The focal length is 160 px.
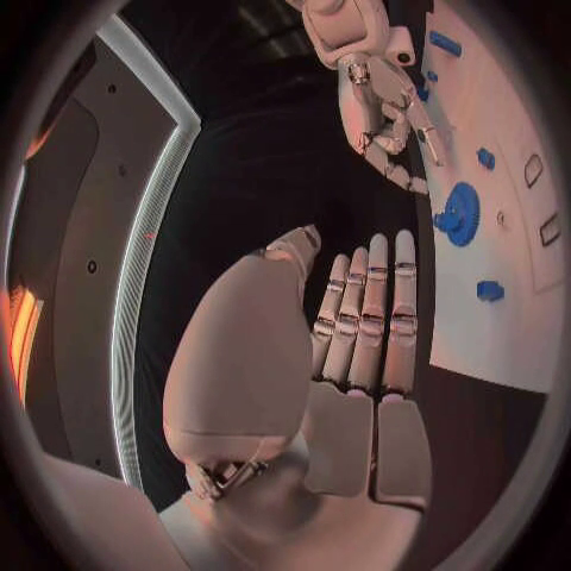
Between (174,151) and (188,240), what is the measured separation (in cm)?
79.9

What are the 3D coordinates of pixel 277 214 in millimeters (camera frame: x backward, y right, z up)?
(-652, -41, 238)

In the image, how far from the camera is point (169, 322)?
0.732 meters

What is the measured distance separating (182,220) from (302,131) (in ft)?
2.690

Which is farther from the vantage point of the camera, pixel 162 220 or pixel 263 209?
pixel 162 220

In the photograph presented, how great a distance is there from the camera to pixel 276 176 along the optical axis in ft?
2.301

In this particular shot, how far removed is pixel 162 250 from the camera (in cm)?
86.8

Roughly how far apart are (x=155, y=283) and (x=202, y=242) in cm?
45.1

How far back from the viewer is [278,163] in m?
0.716

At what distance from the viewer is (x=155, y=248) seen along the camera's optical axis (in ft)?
2.988

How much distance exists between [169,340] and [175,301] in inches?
6.87

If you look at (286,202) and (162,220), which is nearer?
(286,202)

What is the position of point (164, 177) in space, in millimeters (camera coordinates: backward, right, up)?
(-933, -951, 671)

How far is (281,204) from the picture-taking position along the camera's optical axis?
65.8 centimetres

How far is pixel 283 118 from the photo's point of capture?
789 millimetres

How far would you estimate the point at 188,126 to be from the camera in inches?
39.88

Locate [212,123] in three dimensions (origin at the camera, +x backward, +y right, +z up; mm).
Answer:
(-1057, -661, 1147)

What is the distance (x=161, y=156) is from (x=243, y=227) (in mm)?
1028

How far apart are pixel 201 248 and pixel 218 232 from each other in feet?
0.373

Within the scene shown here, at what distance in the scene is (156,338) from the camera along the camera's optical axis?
74.8cm

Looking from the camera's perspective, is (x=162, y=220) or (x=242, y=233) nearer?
(x=242, y=233)
